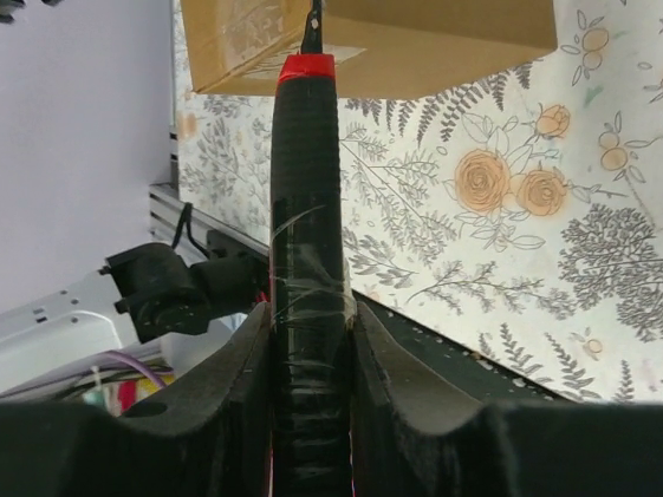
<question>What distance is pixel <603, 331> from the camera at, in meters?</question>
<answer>0.282 m</answer>
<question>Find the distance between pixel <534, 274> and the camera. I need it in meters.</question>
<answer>0.308 m</answer>
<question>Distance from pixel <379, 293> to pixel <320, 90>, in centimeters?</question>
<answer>30.2 cm</answer>
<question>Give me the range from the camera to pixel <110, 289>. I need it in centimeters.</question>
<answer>45.2 cm</answer>
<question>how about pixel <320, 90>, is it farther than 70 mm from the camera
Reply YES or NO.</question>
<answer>YES</answer>
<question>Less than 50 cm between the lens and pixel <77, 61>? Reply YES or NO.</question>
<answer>NO</answer>
